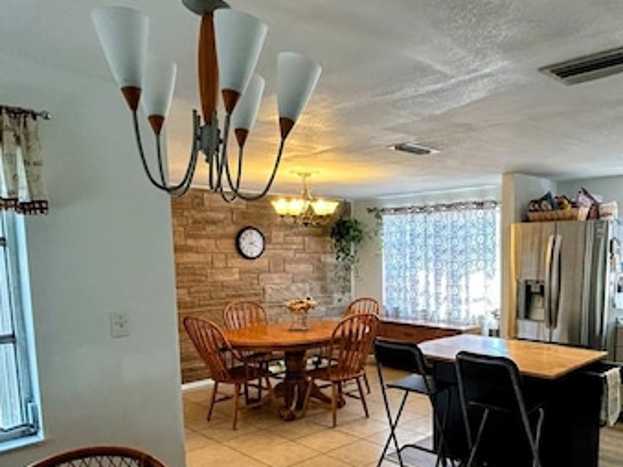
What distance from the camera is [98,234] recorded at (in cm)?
239

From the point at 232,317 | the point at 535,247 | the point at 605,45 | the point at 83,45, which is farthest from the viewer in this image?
the point at 232,317

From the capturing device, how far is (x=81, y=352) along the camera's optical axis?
2.31 meters

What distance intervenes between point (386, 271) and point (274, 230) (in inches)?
57.9

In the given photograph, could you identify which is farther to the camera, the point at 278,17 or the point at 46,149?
the point at 46,149

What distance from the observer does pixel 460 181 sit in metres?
5.19

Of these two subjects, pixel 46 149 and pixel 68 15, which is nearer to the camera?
pixel 68 15

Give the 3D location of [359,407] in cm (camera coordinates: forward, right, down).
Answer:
(481, 46, 166)

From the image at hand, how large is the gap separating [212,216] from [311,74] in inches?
187

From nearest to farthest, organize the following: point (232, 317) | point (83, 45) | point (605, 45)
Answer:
point (605, 45) < point (83, 45) < point (232, 317)

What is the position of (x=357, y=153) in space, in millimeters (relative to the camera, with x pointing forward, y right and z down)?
(3818, 355, -542)

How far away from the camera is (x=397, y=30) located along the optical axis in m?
1.74

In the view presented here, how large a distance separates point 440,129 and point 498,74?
95 centimetres

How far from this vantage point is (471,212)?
18.6 feet

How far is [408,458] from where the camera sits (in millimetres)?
3444

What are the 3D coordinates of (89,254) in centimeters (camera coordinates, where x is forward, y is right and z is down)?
(236, -87, 11)

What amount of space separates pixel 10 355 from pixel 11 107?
3.06 ft

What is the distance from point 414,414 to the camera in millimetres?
4481

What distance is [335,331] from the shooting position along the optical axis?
4511mm

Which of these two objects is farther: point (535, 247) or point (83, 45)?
point (535, 247)

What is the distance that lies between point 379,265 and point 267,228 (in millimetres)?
1490

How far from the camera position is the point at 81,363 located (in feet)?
7.58

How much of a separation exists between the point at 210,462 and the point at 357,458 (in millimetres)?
1024
